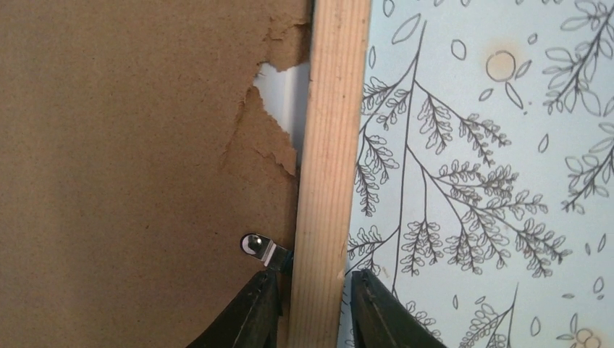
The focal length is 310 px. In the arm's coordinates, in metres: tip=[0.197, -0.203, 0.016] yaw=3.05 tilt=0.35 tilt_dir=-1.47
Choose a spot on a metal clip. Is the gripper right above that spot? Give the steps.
Metal clip: at (258, 246)
Where the gripper would land: (314, 285)
Gap right in the picture ≈ -0.019 m
Gap up in the picture ≈ 0.009 m
Picture right, in the arm's axes = (cos(yaw), sin(yaw)) = (cos(3.05), sin(3.05)) = (-0.996, 0.091)
Picture up, in the arm's axes = (-sin(yaw), cos(yaw)) = (-0.091, -0.996)
Move = gap right × picture right + gap up × picture up = -0.019 × (-0.996, 0.091) + 0.009 × (-0.091, -0.996) = (0.018, -0.011) m
New position = tip + move = (0.197, -0.203) + (0.018, -0.011) = (0.215, -0.214) m
Length of the move = √(0.018² + (-0.011)²) = 0.021 m
Lined up (within 0.02 m)? 0.021 ≥ 0.02, so no
